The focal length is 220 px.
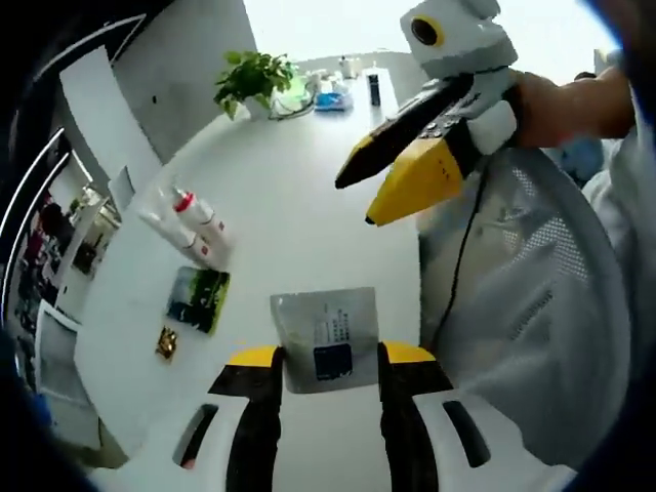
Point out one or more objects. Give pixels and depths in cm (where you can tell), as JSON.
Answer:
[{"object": "small gold packet", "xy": [166, 341], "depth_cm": 29.3}, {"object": "green flat packet", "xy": [197, 297], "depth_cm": 33.3}, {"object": "flat silver sachet", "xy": [324, 338], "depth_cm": 11.2}, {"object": "mesh chair", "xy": [533, 308]}, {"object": "white table", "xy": [308, 226], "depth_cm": 38.4}, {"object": "potted plant", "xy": [251, 76], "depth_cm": 67.4}]

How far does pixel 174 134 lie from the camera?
2.197m

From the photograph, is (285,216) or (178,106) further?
(178,106)

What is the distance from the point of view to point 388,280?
0.296 meters

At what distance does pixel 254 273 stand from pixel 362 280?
0.581 feet

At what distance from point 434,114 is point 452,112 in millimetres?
47

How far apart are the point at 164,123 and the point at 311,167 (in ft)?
10.339

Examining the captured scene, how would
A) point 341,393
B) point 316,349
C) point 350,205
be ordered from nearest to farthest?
point 316,349 < point 341,393 < point 350,205

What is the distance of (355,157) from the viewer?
0.144 meters

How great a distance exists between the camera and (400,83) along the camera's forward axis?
5.321 feet

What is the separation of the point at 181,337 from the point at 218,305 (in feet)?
0.343

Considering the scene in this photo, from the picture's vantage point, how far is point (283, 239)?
0.376m

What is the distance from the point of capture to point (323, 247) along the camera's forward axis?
35.0cm

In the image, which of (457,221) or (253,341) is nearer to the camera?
(457,221)

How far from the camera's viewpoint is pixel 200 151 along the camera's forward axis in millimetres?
797

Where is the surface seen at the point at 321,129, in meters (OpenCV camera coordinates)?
(-0.033, -0.364, 0.617)

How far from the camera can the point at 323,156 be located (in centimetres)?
51.4

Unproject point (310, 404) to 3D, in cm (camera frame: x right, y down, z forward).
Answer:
(-2.7, 19.8, 21.7)
